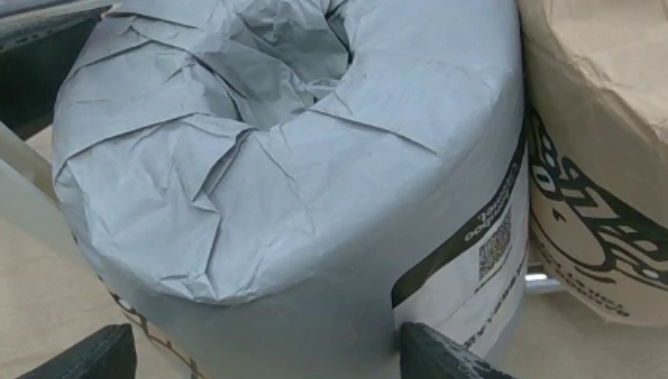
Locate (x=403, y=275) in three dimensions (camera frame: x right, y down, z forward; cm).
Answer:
(1.2, 1.6, 12.7)

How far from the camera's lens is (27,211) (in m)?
0.144

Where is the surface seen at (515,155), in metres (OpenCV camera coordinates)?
(0.037, -0.007, 0.142)

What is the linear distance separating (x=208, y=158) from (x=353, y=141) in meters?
0.026

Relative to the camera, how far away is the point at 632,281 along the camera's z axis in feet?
0.577

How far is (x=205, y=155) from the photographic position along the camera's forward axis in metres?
0.122

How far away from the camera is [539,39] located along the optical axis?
0.435ft

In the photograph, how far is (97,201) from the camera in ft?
0.400

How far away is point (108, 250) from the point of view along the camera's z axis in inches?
4.63

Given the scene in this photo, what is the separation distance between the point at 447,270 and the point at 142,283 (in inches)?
2.33

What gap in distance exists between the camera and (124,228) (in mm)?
119

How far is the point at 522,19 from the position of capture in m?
0.137

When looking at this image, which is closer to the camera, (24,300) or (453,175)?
(453,175)

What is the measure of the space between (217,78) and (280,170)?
0.093 ft

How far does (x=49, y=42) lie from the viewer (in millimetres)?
149

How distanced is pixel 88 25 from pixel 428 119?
8.2 cm

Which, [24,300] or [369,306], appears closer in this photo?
[369,306]

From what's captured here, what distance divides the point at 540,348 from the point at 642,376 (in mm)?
32

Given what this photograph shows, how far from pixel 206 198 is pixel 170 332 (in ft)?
0.095

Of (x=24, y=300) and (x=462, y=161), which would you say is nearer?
(x=462, y=161)

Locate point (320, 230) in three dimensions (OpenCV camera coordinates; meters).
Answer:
(-0.002, 0.007, 0.113)
